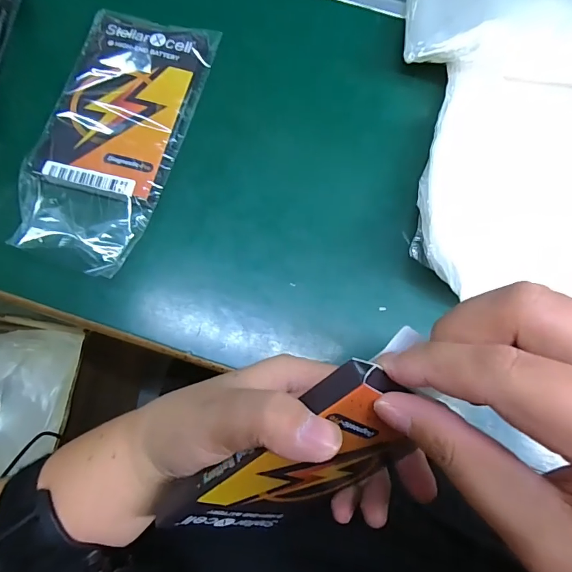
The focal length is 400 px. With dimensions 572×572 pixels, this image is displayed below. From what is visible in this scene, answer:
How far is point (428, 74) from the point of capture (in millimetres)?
294

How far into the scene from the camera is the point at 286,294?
258 millimetres

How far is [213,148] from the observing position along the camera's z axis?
0.275 metres

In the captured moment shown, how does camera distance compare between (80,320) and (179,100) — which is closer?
(80,320)

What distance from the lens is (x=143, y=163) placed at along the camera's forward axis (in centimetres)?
25.8

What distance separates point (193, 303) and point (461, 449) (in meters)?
0.169

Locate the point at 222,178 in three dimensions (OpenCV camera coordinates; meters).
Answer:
(-0.044, -0.074, 0.273)

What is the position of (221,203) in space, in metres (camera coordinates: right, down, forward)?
(-0.044, -0.056, 0.269)

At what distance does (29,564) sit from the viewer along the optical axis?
187 mm

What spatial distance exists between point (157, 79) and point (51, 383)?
0.773 meters

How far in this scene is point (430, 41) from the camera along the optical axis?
0.891 ft

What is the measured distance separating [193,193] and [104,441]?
0.157 m

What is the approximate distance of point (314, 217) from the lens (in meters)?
0.270

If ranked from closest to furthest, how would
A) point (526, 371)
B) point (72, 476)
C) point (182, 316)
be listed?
1. point (526, 371)
2. point (72, 476)
3. point (182, 316)

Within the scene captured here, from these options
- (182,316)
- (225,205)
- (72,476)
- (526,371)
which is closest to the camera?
(526,371)

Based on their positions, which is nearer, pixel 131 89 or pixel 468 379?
pixel 468 379

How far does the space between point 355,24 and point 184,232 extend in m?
0.216

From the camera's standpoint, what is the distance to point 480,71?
280 millimetres

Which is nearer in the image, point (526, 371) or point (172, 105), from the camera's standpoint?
point (526, 371)

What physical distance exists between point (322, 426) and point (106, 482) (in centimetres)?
12.0

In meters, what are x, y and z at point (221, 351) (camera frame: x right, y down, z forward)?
(-0.040, 0.040, 0.244)

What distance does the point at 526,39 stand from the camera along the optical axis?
0.896 ft
